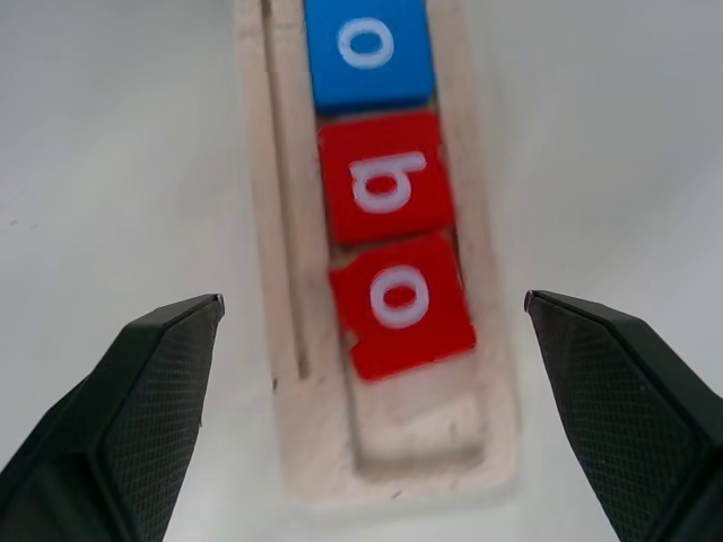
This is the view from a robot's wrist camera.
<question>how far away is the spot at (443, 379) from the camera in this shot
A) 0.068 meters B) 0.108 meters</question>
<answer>B) 0.108 meters</answer>
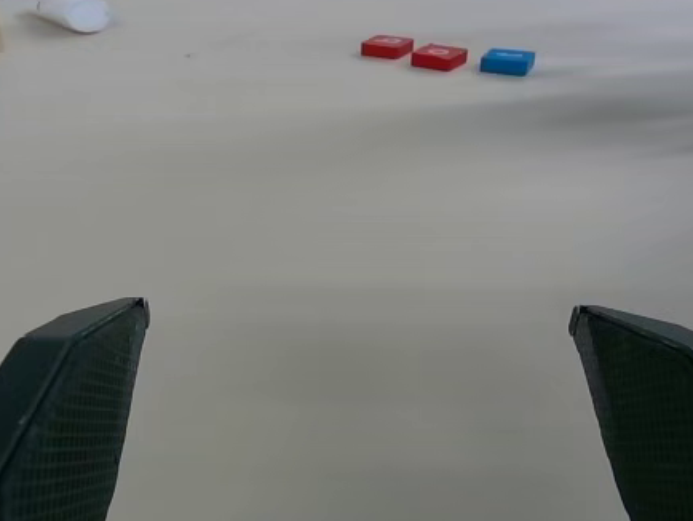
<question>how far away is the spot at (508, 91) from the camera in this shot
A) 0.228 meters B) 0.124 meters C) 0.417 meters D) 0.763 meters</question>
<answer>C) 0.417 meters</answer>
